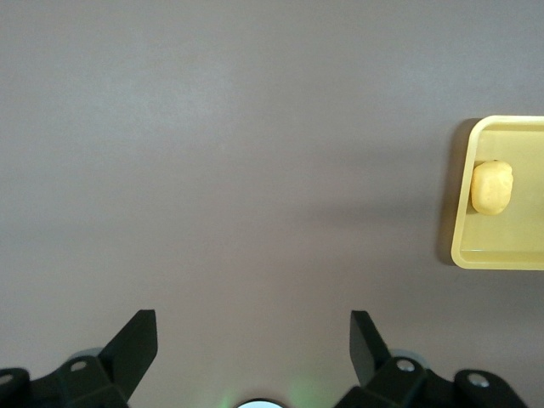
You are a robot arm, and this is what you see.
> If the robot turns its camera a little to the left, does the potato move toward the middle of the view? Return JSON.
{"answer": "no"}
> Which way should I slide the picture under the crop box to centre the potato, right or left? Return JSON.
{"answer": "left"}
